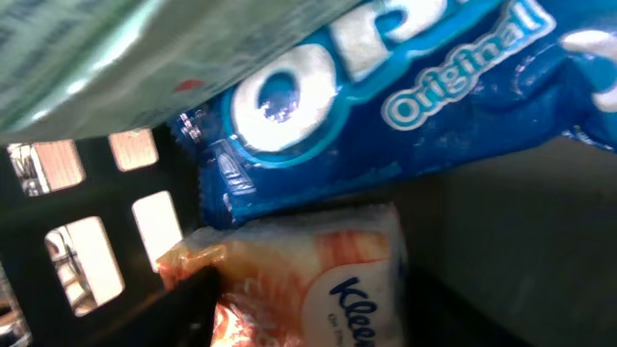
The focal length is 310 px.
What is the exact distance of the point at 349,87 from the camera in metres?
0.062

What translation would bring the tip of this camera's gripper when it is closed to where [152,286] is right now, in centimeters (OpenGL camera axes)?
(-5.0, -0.3, -0.6)

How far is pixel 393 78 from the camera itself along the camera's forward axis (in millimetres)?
60

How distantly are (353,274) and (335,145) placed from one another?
2.9cm

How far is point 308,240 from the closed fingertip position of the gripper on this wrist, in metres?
0.027

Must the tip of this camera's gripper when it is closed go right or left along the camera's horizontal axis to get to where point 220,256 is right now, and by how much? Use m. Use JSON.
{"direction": "left", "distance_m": 0.024}

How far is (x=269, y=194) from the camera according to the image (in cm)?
8.4

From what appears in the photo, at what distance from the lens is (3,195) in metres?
0.073

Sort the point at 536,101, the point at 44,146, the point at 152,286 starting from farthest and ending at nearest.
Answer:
the point at 152,286 → the point at 44,146 → the point at 536,101

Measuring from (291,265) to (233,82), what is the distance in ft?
0.145

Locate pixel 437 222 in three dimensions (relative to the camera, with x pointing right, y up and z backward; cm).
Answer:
(3.5, -1.3, -8.7)

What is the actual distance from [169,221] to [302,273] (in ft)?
0.186

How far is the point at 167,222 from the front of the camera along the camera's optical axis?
4.16 inches

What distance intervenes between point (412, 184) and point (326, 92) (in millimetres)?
39

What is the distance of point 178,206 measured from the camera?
109 millimetres

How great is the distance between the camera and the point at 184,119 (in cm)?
8.8

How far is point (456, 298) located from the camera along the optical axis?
7.2 centimetres

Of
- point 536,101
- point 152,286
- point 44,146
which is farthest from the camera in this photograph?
point 152,286

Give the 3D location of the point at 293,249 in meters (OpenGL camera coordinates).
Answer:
(-0.004, -0.018, -0.076)

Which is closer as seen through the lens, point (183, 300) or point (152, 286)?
point (183, 300)

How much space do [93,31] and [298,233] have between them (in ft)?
0.189

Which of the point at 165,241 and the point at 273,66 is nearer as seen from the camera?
the point at 273,66

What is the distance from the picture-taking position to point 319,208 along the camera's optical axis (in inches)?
3.45

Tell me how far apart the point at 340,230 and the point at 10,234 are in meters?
0.079

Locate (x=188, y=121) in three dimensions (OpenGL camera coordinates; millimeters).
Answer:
(-34, 15, -87)
